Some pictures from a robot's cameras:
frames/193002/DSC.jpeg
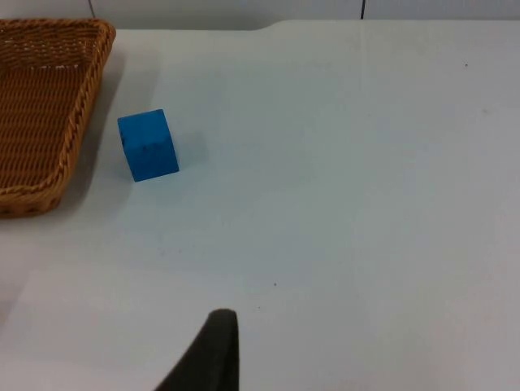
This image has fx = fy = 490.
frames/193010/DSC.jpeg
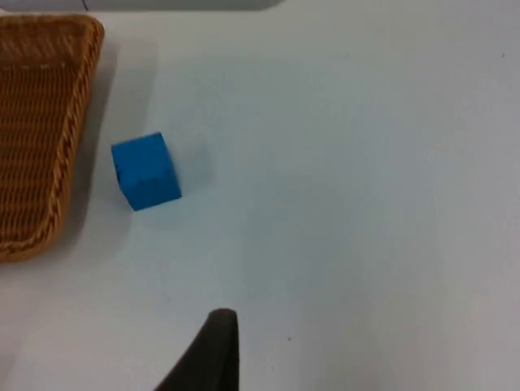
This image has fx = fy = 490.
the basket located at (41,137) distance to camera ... 525mm
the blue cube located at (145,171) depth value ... 454mm
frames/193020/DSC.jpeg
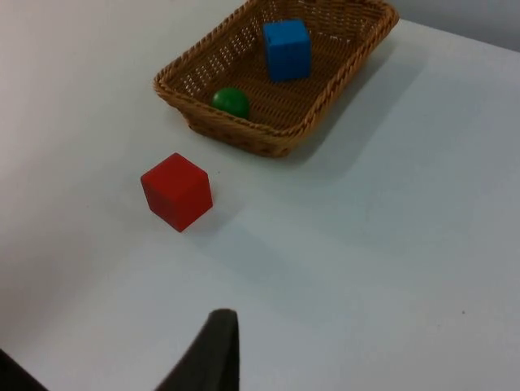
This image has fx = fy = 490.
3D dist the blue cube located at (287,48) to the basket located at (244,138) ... 134mm
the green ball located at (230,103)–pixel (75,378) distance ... 313mm
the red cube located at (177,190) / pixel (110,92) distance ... 255mm
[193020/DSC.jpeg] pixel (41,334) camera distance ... 428mm
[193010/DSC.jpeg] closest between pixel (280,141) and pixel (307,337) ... pixel (307,337)
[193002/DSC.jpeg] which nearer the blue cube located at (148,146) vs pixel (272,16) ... the blue cube located at (148,146)
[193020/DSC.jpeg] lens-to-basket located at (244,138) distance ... 536mm
